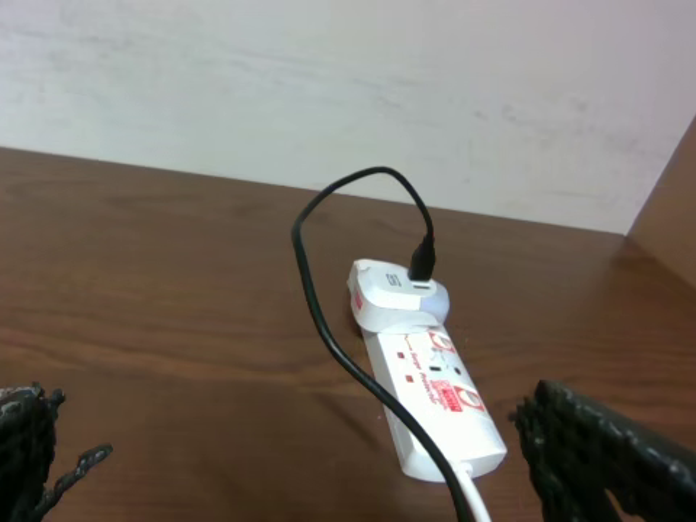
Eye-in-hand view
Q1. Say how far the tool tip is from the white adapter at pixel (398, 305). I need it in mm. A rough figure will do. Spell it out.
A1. Two hundred sixty-two millimetres

